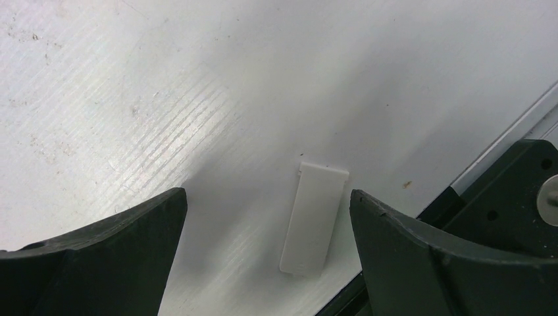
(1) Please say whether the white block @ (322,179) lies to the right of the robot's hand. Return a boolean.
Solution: true
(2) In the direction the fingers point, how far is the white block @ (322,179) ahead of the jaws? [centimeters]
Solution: 0.9 centimeters
